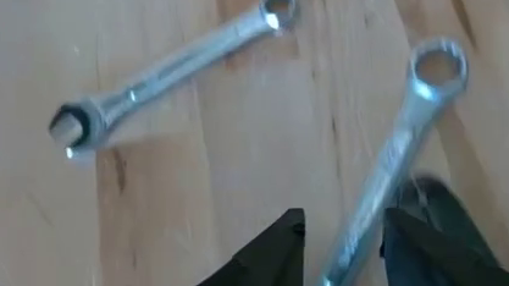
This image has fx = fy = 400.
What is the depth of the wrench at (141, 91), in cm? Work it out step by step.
Actual span ≈ 11.3 cm
Endpoints: (55, 140), (297, 4)
Span in the image = √((297 − 55)² + (140 − 4)²) = 278 px
Distance from the camera = focal length × actual span / span in the image = 400 × 11.3 / 278 = 16.3 cm
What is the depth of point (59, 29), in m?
0.171
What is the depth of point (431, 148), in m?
0.148
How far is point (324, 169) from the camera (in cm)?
14.8
